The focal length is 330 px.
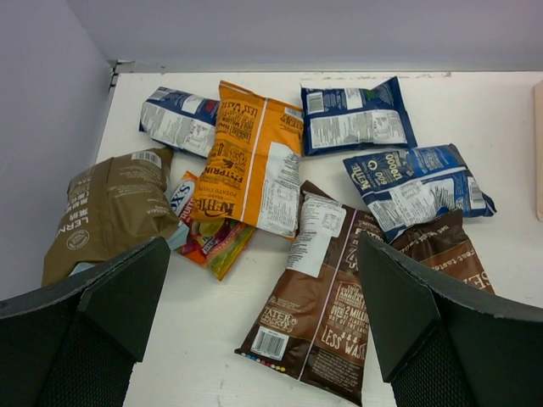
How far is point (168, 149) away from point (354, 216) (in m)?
0.335

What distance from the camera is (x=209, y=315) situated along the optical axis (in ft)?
1.583

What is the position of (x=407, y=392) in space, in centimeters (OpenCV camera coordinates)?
(4.0, 5.7, 10.0)

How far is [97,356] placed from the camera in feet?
0.313

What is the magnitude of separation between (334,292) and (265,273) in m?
0.120

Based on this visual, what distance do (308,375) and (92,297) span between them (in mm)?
383

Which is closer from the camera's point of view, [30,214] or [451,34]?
[30,214]

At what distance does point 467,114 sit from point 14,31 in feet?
2.406

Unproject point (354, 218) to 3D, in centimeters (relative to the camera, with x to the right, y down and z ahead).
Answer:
(10.8, 1.7, 46.4)

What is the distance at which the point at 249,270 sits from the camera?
0.506 metres

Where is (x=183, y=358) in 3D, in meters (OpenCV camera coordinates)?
(-0.131, 0.214, 0.462)

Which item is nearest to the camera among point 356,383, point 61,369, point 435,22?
point 61,369

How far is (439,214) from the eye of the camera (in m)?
0.475

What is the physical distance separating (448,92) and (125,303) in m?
0.675

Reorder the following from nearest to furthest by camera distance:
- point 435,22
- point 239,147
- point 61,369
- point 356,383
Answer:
point 61,369, point 356,383, point 239,147, point 435,22

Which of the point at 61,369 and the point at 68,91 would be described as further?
the point at 68,91

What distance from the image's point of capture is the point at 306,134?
1.859 feet

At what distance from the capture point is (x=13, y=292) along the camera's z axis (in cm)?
46.6

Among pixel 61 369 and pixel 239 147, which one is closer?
pixel 61 369

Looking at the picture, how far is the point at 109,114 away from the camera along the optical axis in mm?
629

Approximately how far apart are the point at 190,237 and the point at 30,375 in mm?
435

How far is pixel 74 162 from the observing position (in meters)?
0.590

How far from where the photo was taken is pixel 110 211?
0.406 metres
